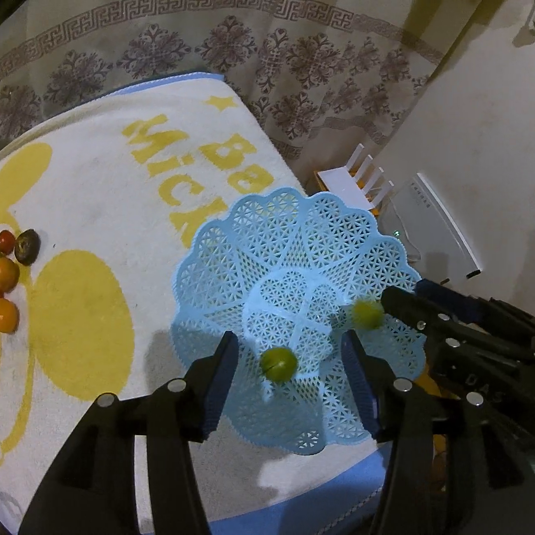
How wide is the small round green fruit, for grasping purposes (centimeters)? Tell me briefly. Answer: 2.9 cm or so.
For the pale blue openwork plastic basket and the small round green fruit, which is farther from the camera? Tell me briefly. Answer: The pale blue openwork plastic basket, I'd say.
How far is the small round green fruit near column 279, row 365 away from the pale blue openwork plastic basket near column 292, row 231 (centimeters)? Tell me briefly. Answer: 12.4 cm or so.
